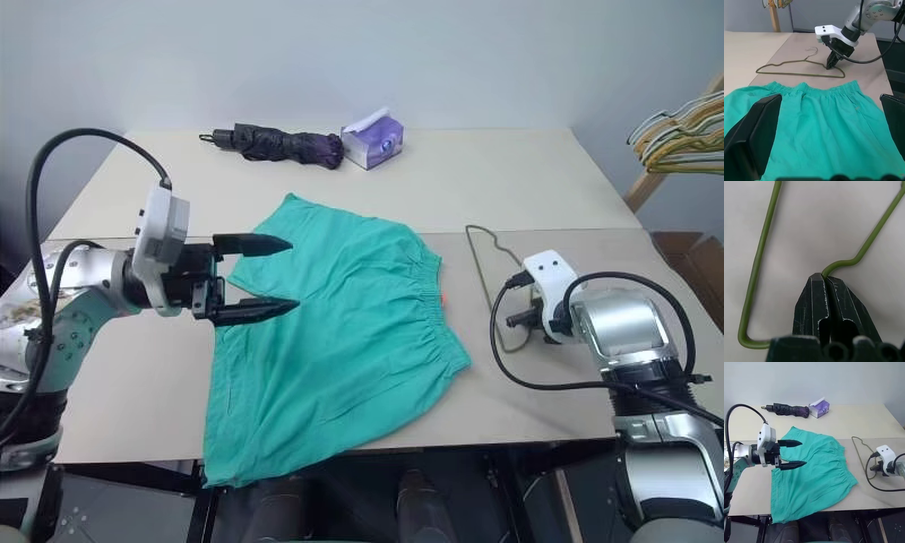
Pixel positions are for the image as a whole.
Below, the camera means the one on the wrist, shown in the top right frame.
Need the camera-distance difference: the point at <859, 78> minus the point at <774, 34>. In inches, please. About -13.7 in
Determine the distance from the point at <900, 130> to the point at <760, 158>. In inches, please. About 2.9 in
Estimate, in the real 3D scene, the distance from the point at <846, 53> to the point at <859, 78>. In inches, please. About 3.0 in
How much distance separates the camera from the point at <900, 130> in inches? About 3.2 in
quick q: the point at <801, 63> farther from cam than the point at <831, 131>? Yes
